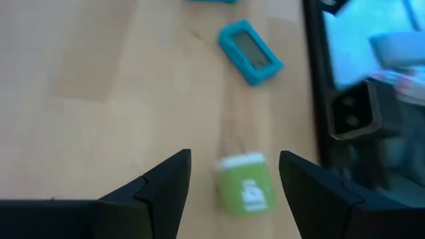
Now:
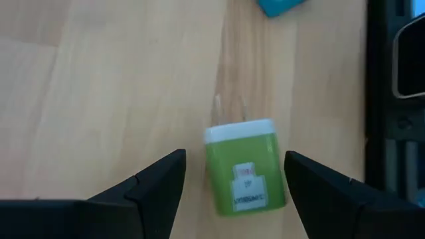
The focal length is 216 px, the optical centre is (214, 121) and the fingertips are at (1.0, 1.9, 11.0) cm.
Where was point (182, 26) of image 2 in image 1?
[194, 90]
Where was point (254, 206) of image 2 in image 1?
[259, 208]
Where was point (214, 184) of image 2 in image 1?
[229, 195]
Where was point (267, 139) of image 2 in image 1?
[261, 165]
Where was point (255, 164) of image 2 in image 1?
[257, 182]
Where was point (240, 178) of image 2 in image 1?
[247, 190]
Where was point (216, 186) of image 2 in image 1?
[231, 196]
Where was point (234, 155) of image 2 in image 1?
[241, 176]
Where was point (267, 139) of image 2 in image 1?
[261, 166]
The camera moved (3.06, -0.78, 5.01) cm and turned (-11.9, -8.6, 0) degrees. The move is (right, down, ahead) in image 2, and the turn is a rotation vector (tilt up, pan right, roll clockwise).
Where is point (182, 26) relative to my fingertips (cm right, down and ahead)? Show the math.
Match in image 1: (194, 90)
Lens distortion: small
Without the rotation = (194, 90) rotated by (11.9, 8.6, 0) degrees = (226, 42)
Parallax in x = 226 - 182 = 44 px
Pixels from centre = 226 - 214 = 12 px
Depth = (focal length * move right - pixels from centre * move ahead) / parallax = (216 * 3.06 - 12 * 5.01) / 44 = (660.96 - 60.12) / 44 = 600.84 / 44 = 13.7 cm
Right of the camera = (x - centre x) * depth / focal length = (182 - 214) * 13.7 / 216 = -2.0 cm
Down from the camera = (y - centre y) * depth / focal length = (26 - 121) * 13.7 / 216 = -6.0 cm
From the fingertips = (right, down, depth) - fingertips = (-2.0, -6.0, 13.7) - (1.0, 1.9, 11.0) = (-3.0, -7.9, 2.7) cm
Between the fingers? no
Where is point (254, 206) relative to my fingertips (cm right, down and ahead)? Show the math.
Match in image 1: (259, 208)
Lens distortion: small
Without the rotation = (259, 208) rotated by (11.9, 8.6, 0) degrees = (290, 162)
Parallax in y = 162 - 206 = -44 px
Pixels from centre = 162 - 121 = 41 px
Depth = (focal length * move down - pixels from centre * move ahead) / parallax = (216 * (-0.78) - 41 * 5.01) / (-44) = (-168.48 - 205.41) / (-44) = -373.89 / (-44) = 8.5 cm
Right of the camera = (x - centre x) * depth / focal length = (254 - 214) * 8.5 / 216 = 1.6 cm
Down from the camera = (y - centre y) * depth / focal length = (206 - 121) * 8.5 / 216 = 3.3 cm
From the fingertips = (right, down, depth) - fingertips = (1.6, 3.3, 8.5) - (1.0, 1.9, 11.0) = (0.6, 1.4, -2.5) cm
Between the fingers? maybe
